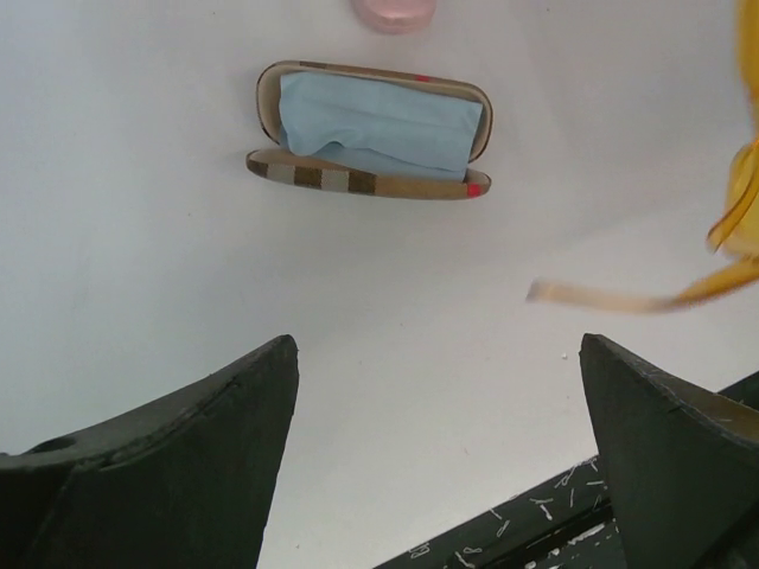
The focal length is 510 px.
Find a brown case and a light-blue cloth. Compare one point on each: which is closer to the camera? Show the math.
Brown case: pixel (276, 165), depth: about 30.7 cm
Light-blue cloth: pixel (377, 127), depth: about 35.7 cm
Comparison: 30.7 < 35.7
Closer to the camera: brown case
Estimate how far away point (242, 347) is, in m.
0.332
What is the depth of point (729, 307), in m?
0.393
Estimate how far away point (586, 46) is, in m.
0.428
